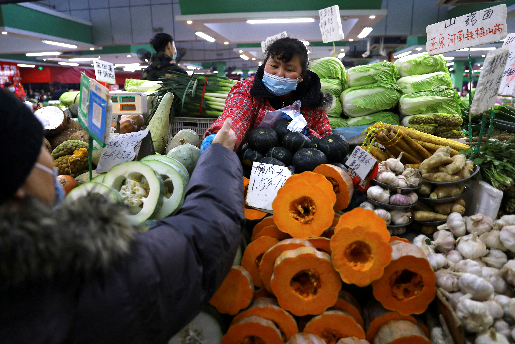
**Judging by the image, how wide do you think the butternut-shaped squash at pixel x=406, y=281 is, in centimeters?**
16.2 cm

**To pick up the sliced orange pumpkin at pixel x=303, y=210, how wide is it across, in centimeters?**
16.2 cm

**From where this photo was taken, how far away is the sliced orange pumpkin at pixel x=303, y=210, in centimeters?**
93.2 cm

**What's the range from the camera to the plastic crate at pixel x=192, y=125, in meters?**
1.996 m

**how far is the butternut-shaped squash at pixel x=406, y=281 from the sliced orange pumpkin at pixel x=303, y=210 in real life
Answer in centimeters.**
30.2 cm

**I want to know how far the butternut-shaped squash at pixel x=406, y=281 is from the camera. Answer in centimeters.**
84.6 cm

